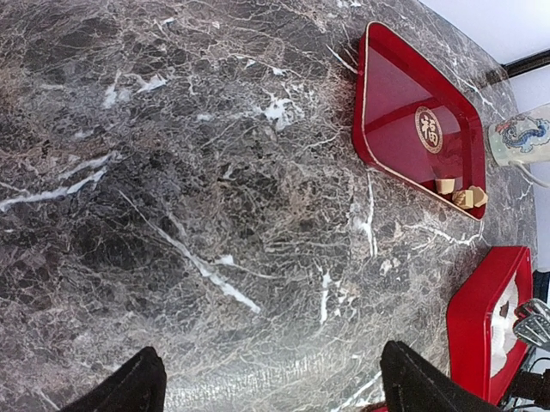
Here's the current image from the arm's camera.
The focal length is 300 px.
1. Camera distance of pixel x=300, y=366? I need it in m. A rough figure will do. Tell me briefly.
Pixel x=300, y=366 sits 0.20 m from the camera.
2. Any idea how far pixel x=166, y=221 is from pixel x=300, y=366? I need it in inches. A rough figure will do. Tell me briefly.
Straight-line distance, pixel x=166, y=221 to pixel x=300, y=366: 6 in.
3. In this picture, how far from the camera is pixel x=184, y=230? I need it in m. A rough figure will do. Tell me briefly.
Pixel x=184, y=230 is at a depth of 0.17 m.
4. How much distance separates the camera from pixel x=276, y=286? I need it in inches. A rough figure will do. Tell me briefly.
The distance between the lens and pixel x=276, y=286 is 8 in.
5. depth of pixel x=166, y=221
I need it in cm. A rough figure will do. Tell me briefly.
Looking through the camera, pixel x=166, y=221 is about 17 cm away.
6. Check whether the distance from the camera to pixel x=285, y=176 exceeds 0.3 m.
No
